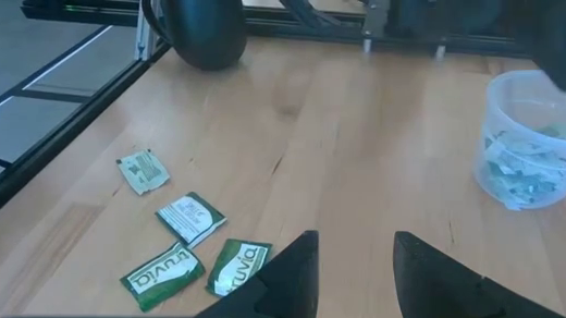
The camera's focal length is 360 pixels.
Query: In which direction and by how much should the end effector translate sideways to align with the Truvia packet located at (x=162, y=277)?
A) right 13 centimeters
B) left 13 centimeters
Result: B)
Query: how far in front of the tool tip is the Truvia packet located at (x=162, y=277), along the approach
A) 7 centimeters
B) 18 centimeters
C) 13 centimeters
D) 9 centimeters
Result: C)
